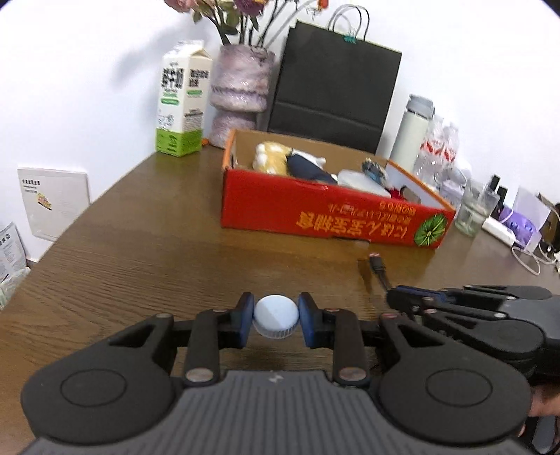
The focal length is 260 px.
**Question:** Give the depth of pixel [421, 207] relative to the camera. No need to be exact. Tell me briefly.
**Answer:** Close to 301 mm.

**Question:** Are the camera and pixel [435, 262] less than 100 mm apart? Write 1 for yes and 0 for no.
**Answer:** 0

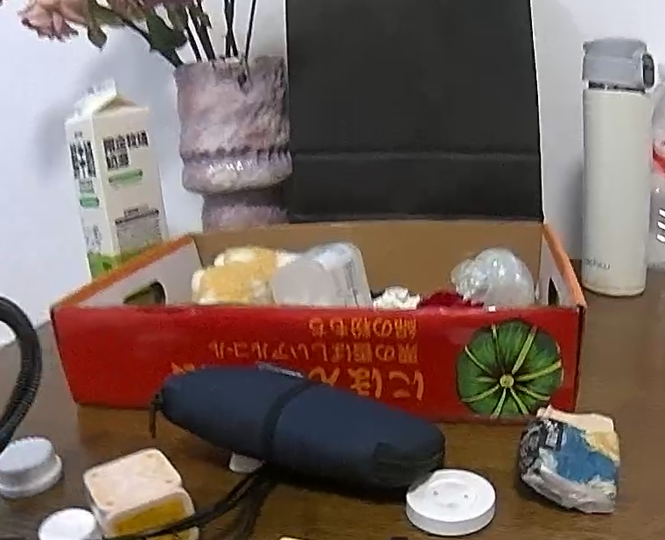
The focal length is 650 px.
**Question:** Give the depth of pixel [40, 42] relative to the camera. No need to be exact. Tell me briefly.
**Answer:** Close to 871 mm.

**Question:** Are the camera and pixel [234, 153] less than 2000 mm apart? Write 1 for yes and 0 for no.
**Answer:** 1

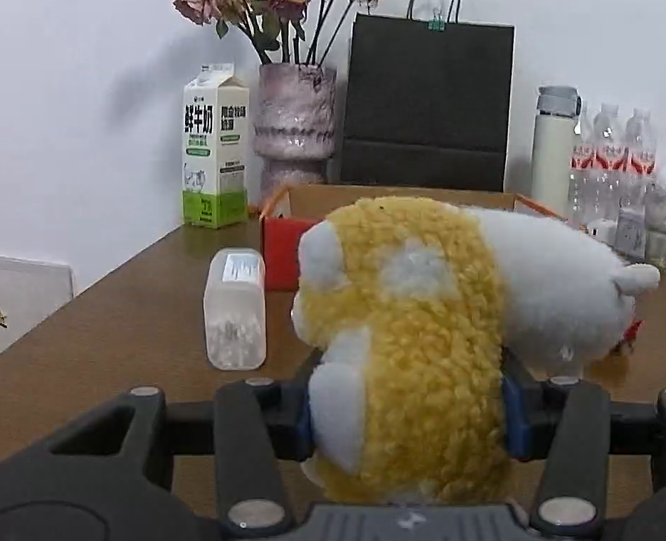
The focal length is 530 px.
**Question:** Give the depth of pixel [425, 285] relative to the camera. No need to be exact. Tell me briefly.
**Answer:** Close to 131 mm.

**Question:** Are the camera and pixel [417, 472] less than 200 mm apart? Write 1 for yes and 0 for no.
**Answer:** 1

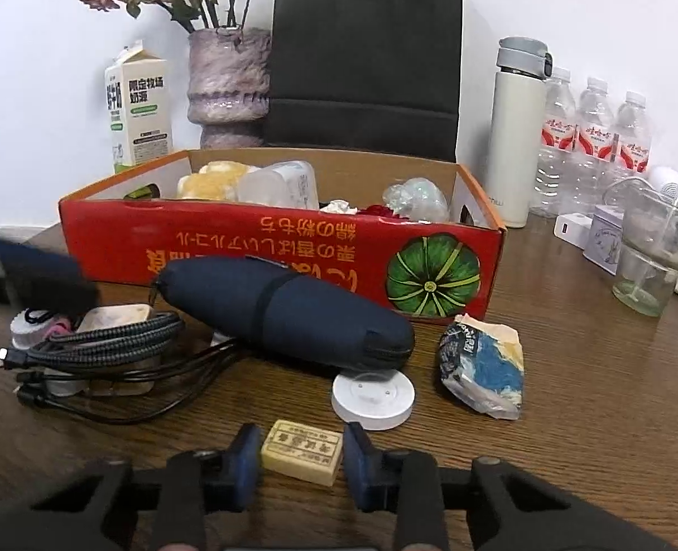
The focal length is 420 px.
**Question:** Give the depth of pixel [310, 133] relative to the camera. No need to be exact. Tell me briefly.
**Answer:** Close to 543 mm.

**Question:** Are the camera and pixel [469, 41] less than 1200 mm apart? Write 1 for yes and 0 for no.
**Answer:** 1

